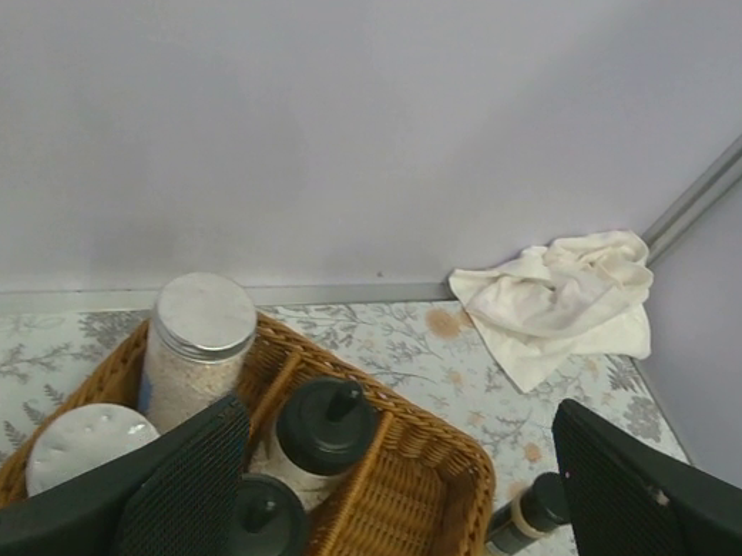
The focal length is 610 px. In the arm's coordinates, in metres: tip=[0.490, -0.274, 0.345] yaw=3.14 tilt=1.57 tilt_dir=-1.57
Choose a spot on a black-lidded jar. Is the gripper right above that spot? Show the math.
Black-lidded jar: pixel (531, 515)
Spot straight below the gripper: below the image
Gap right in the image ~ 0.214 m
Gap up in the image ~ 0.108 m
Image right, in the arm's axes = (cos(yaw), sin(yaw)) = (cos(3.14), sin(3.14)) = (-1.000, 0.002)
Image up, in the arm's axes = (-sin(yaw), cos(yaw)) = (-0.002, -1.000)
Move = gap right * image right + gap up * image up = 0.214 * (-1.000, 0.002) + 0.108 * (-0.002, -1.000) = (-0.214, -0.108) m
Goal = tip + move = (0.490, -0.274) + (-0.214, -0.108) = (0.276, -0.382) m
Length of the move = sqrt((-0.214)**2 + (-0.108)**2) = 0.240 m
Lined up (within 0.02 m)? 0.240 >= 0.02, so no
